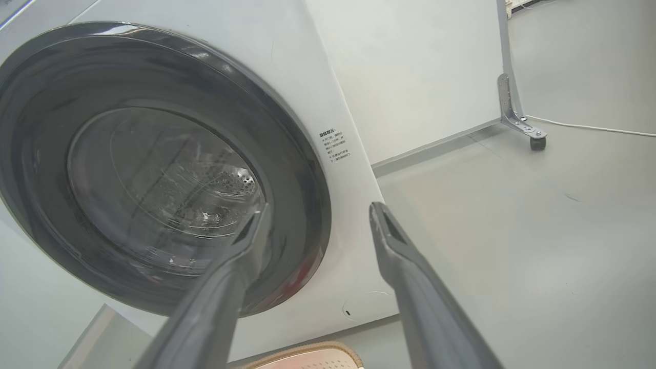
The picture puts point (455,122) at a depth of 36.5 in.
Along the optical axis, point (220,164) lies beyond point (53,80) by 5.3 in.
Between point (555,33) and point (539,324), the greater distance from the camera belongs to point (555,33).
In the depth comparison of point (192,61) and point (482,279), the closer one is point (192,61).
